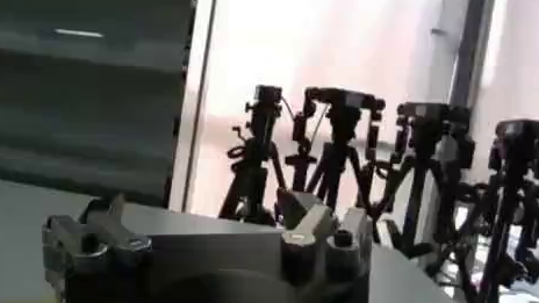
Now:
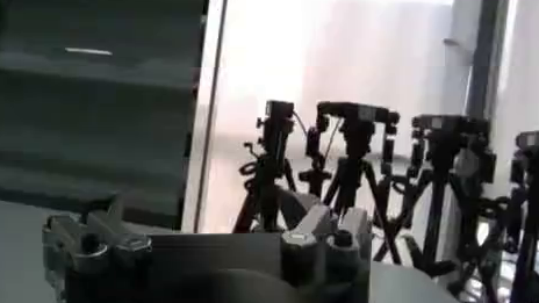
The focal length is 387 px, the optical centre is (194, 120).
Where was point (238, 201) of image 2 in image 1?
[226, 182]
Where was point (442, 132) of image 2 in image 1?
[425, 120]
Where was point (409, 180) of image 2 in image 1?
[392, 166]
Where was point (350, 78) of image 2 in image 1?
[338, 64]
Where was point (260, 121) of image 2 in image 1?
[249, 105]
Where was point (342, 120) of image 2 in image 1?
[329, 105]
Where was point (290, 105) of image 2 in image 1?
[279, 89]
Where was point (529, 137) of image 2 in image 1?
[508, 125]
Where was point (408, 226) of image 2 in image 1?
[389, 210]
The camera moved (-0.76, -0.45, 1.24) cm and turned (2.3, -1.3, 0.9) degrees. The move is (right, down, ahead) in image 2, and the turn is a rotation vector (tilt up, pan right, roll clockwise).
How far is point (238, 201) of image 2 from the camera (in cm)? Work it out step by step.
In image 1: (226, 182)
Lens distortion: small
Corrected for the turn = (226, 182) rotated by (-2.3, 1.3, -0.9) degrees = (236, 198)
Shift in y = 198 − 201 = -3 px, too small to triangulate
Depth by eye ≈ 159.8 cm
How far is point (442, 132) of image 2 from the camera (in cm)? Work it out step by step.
In image 1: (425, 120)
Lens distortion: small
Corrected for the turn = (425, 120) rotated by (-2.3, 1.3, -0.9) degrees = (437, 132)
Shift in x = 437 − 442 = -5 px, too small to triangulate
Depth by eye ≈ 117.9 cm
